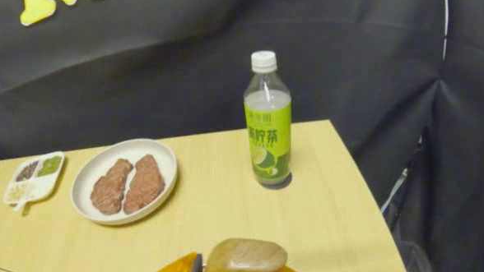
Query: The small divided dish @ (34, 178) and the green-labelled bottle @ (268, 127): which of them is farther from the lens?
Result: the small divided dish
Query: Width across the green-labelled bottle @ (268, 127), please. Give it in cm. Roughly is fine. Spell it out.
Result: six centimetres
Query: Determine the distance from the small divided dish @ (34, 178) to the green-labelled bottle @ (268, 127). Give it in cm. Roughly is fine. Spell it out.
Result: fifty-three centimetres
